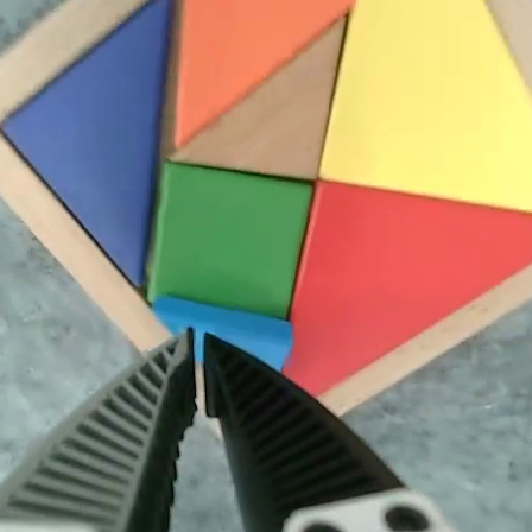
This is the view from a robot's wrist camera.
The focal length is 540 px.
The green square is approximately 4 cm in width.
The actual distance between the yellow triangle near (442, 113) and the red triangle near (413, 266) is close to 4 cm.
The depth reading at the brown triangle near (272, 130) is 12 cm.
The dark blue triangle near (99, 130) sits 12 cm from the camera.
